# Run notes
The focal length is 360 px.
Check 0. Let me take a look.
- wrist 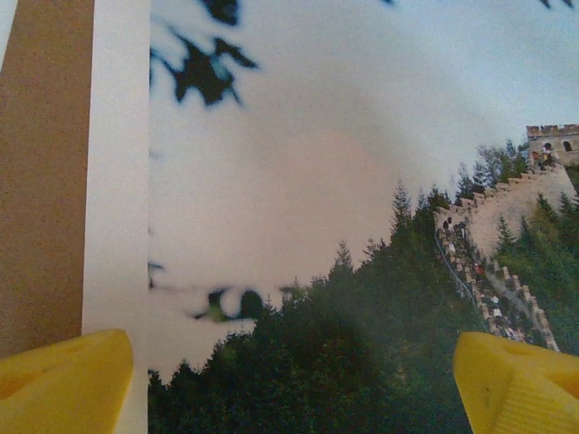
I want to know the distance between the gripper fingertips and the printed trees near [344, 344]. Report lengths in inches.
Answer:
The printed trees near [344, 344] lie roughly 1.0 inches from the fingertips.
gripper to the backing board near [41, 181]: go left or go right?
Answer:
The lateral correction needed for the backing board near [41, 181] is to the left.
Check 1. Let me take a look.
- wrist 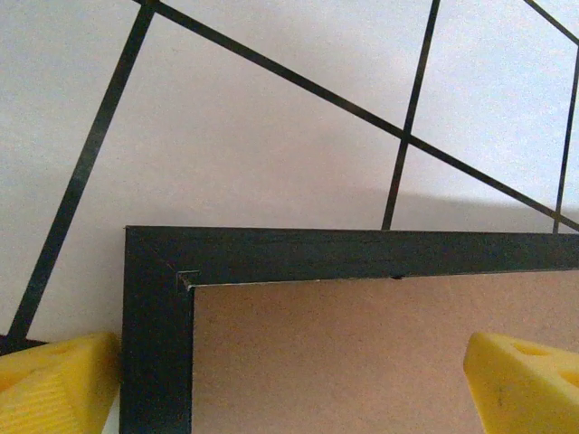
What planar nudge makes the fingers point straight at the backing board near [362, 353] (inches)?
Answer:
Along its own axes, the gripper should go toward the backing board near [362, 353] by 1.0 inches right and 1.2 inches down.
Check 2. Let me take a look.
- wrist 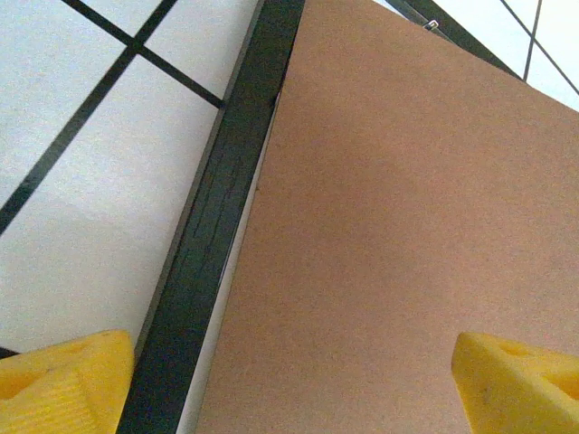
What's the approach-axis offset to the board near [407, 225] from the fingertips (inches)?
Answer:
Only counting the approach direction, the board near [407, 225] is forward of the fingertip plane by 3.2 inches.
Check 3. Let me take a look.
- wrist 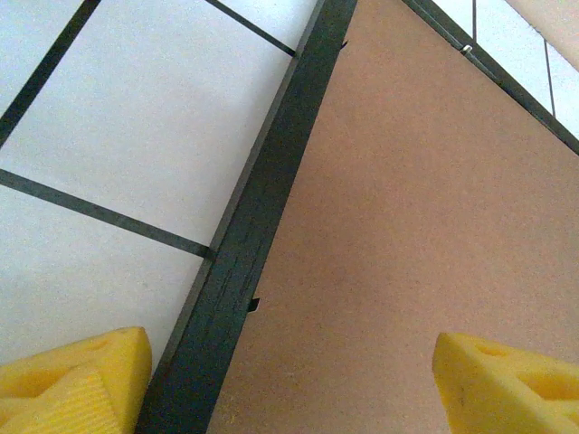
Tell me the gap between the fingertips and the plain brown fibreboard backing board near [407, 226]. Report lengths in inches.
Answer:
The plain brown fibreboard backing board near [407, 226] lies roughly 3.8 inches from the fingertips.
